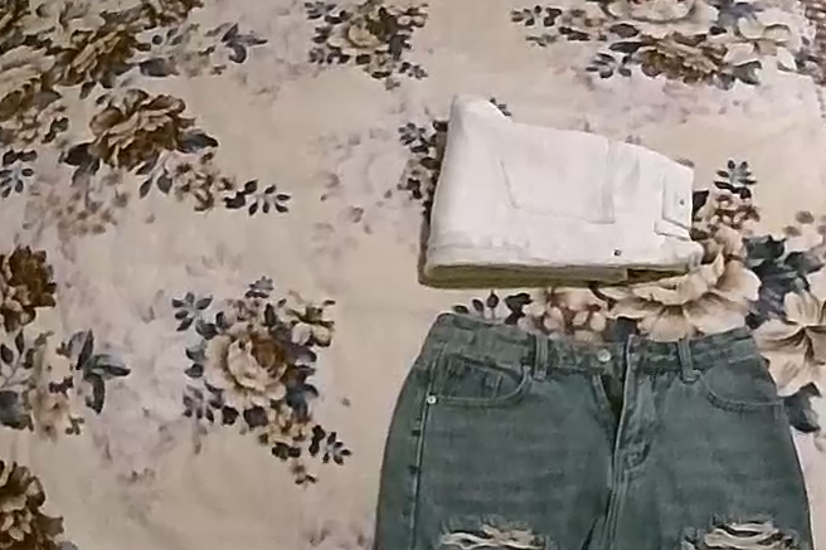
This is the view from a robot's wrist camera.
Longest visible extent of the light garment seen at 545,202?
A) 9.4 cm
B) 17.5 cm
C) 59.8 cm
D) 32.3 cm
D)
